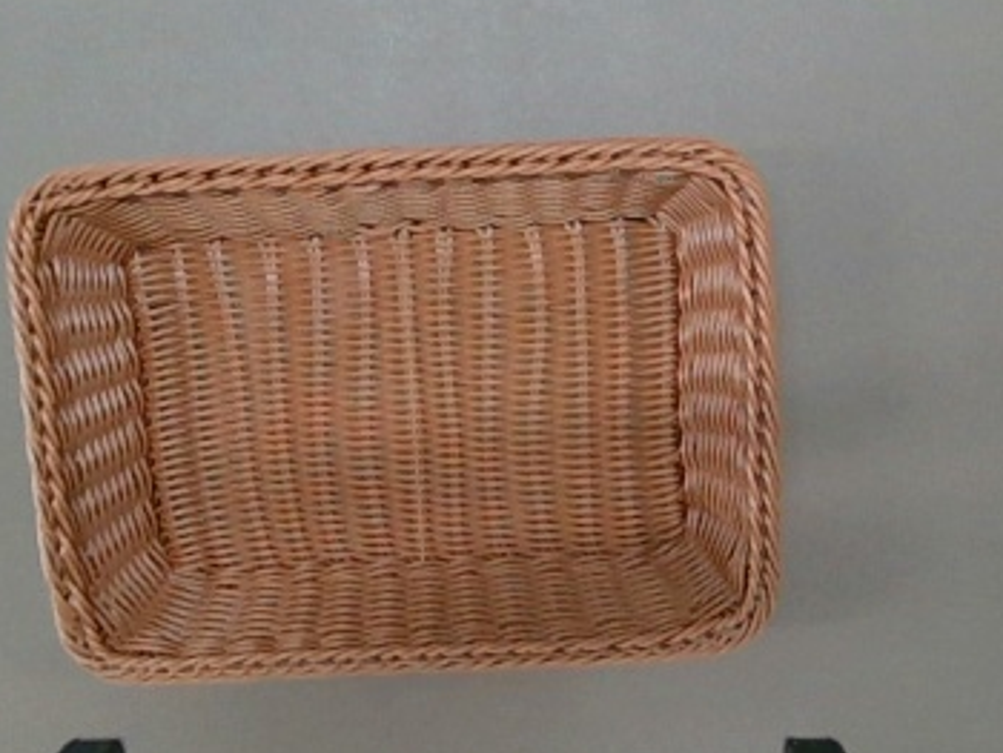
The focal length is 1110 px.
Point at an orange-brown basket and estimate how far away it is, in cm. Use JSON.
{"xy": [382, 410], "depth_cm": 56.3}
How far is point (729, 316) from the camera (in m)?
0.524
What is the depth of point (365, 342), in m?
0.558
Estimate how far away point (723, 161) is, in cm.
49.4
